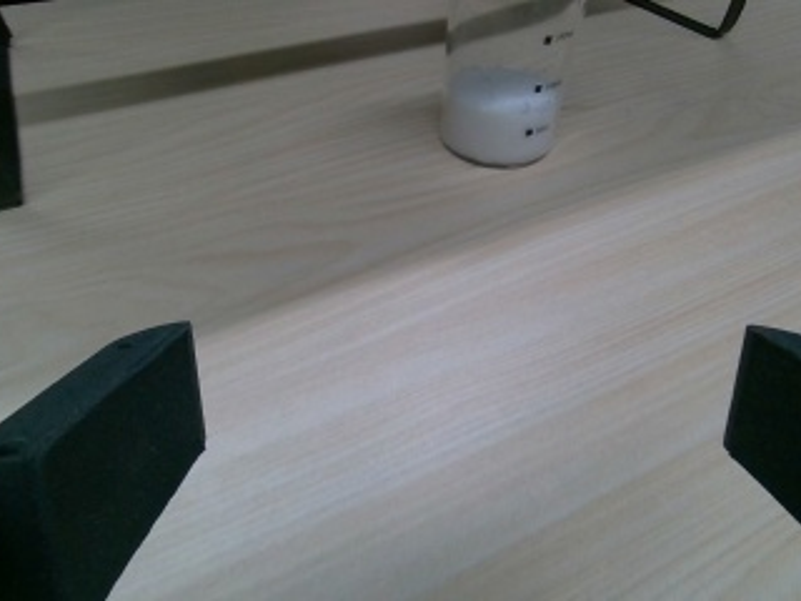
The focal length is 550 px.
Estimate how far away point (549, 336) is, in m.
0.225
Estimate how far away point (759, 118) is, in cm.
36.4
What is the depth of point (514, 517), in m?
0.172
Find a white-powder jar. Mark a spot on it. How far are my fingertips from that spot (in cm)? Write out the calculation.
Where the fingertips would meet: pixel (459, 337), depth ~ 11.4 cm
White-powder jar: pixel (504, 93), depth ~ 30.2 cm
Forward = object depth - fingertip depth = 30.2 - 11.4 = 18.8 cm
Right of the fingertips ~ 4.1 cm
Down from the fingertips ~ -12.3 cm
Straight-line distance = sqrt(forward**2 + right**2 + down**2) = sqrt(18.8**2 + 4.1**2 + (-12.3)**2) = 22.8 cm
